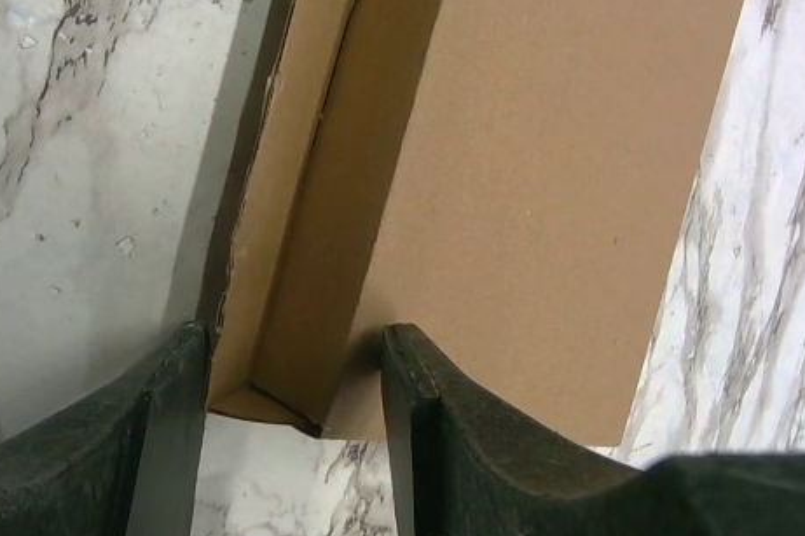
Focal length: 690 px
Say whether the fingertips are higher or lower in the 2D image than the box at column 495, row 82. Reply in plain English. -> The fingertips are lower in the 2D image.
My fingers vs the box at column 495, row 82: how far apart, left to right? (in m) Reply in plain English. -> The lateral shift required before the jaws line up with the box is 0.05 meters to the right.
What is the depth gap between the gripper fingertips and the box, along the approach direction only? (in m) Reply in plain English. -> The approach-axis offset between the TCP and the box is 0.05 meters.
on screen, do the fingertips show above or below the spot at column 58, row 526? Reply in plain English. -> In the picture, the fingertips are above the spot at column 58, row 526.
